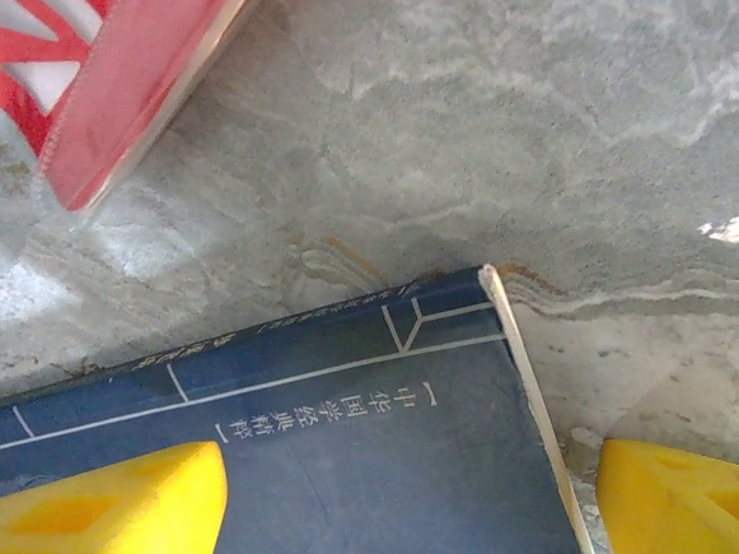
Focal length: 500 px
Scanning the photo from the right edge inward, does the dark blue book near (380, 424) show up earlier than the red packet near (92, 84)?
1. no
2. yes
2
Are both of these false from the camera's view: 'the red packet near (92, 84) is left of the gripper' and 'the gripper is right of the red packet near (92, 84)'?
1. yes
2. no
2
